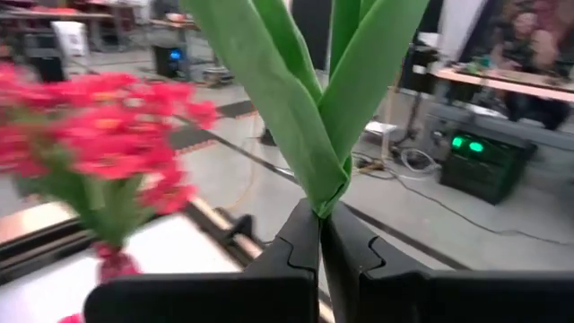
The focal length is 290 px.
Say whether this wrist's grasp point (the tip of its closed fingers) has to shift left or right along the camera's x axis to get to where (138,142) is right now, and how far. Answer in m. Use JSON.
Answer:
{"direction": "left", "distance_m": 0.128}

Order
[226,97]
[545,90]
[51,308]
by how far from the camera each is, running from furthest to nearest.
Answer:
[226,97], [545,90], [51,308]

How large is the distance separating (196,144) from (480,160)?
239.1 cm

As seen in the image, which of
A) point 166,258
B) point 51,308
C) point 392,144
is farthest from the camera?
point 392,144

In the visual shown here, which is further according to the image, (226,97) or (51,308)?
(226,97)

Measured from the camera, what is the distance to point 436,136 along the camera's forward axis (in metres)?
2.663

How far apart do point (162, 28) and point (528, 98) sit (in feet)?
17.155

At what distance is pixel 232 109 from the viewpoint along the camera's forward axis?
12.247 feet

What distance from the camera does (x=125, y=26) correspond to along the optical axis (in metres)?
4.975

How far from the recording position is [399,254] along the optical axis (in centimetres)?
6.5

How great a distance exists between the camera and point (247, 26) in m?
0.079

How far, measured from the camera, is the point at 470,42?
8.453ft

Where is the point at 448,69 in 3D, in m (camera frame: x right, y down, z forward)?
(1.303, -0.772, 2.369)

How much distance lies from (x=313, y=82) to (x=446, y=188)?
252.8 cm

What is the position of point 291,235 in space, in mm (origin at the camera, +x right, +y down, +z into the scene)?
(0, 18, 74)

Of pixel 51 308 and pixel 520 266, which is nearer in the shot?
pixel 51 308

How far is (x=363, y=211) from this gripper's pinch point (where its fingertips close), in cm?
196.7

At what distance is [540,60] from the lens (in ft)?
7.587

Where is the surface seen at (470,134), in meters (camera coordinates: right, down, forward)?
(1.360, -0.220, 2.176)

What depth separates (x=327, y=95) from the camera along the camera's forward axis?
0.088 meters

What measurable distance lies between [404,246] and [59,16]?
5836mm

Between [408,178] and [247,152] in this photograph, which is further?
[247,152]

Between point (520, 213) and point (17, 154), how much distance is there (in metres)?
2.635

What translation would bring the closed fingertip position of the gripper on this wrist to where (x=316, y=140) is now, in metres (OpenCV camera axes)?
(-0.003, -0.025, -0.023)

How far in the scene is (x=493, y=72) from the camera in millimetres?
2253

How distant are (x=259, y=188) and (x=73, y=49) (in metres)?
4.377

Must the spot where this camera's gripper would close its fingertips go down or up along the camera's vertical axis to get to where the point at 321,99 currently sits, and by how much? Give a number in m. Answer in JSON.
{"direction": "up", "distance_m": 0.038}
